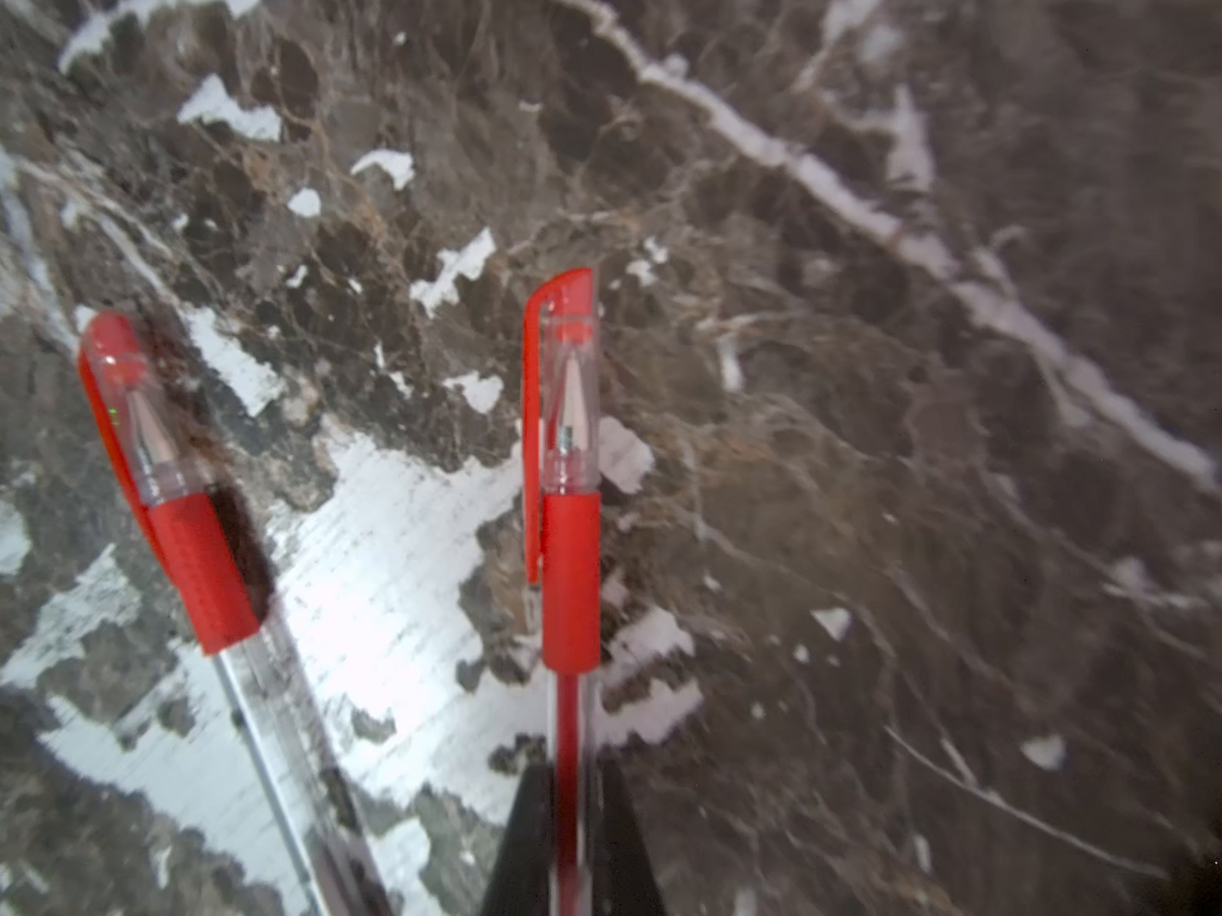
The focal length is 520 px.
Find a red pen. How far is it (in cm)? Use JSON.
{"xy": [162, 472], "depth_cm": 10.2}
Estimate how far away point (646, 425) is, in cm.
10.9
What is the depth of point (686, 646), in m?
0.11
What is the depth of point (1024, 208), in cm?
10.7
